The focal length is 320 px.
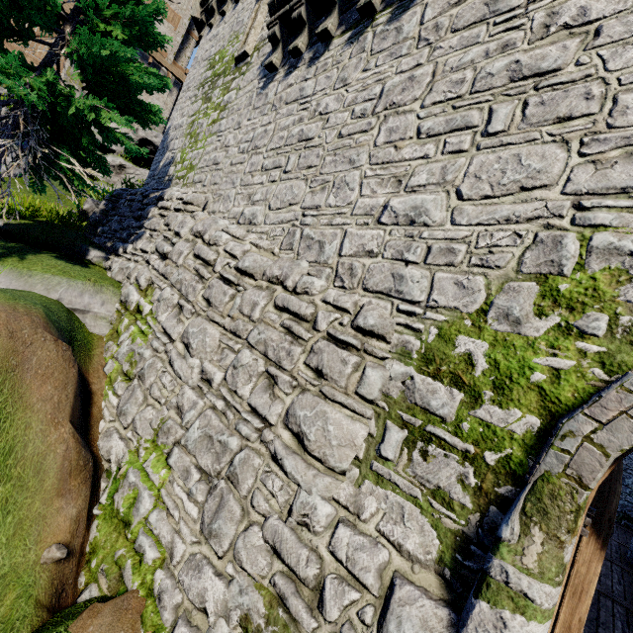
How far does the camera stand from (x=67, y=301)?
6559 mm

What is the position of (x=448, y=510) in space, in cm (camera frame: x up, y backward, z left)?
(-163, -265, -111)

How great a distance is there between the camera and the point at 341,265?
13.9ft

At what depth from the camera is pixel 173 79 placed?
23.7 meters

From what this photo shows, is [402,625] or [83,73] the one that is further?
[83,73]

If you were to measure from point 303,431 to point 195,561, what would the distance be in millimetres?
1861

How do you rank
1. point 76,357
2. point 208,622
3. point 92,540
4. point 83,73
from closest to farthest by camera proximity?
point 208,622 → point 92,540 → point 76,357 → point 83,73

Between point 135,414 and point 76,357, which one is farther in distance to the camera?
point 76,357

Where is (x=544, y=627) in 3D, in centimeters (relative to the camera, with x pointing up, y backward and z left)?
(-197, -201, -144)

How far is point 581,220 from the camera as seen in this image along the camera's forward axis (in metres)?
2.60

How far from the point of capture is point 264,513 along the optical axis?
10.9 feet

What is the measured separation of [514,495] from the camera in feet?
7.86

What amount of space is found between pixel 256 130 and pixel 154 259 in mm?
3714

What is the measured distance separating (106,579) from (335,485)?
330 centimetres

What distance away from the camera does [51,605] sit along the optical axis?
12.1ft

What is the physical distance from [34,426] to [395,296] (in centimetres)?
489

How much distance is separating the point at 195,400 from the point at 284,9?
8.03m

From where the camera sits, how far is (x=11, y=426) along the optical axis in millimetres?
3977

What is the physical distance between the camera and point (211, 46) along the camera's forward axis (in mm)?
11492

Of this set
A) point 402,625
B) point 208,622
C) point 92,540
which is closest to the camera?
point 402,625

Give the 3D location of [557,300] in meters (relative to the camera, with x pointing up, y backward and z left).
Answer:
(0.13, -2.55, -1.94)

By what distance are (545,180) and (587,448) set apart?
225 cm

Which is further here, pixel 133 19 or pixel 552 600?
pixel 133 19
